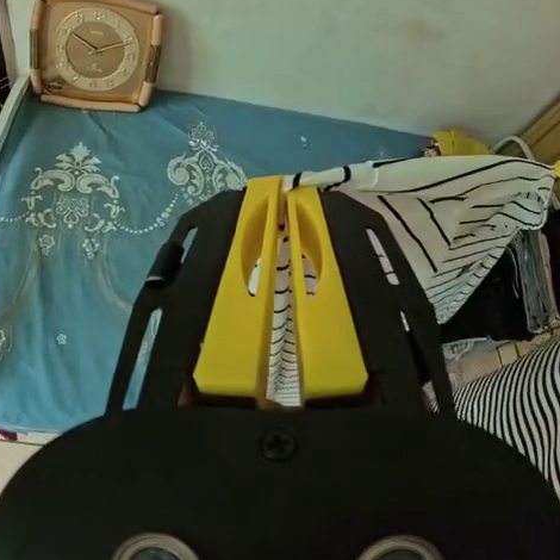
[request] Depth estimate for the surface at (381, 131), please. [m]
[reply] About 0.887 meters
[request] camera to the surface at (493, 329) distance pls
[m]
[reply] About 0.782 meters
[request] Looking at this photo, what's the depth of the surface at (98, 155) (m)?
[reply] About 0.573 meters
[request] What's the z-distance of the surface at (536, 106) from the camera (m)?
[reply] About 0.880 meters
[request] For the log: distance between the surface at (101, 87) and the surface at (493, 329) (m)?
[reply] About 1.098 meters
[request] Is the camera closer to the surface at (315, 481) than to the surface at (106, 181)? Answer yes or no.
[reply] Yes
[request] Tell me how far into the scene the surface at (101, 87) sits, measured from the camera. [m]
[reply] About 0.567 meters
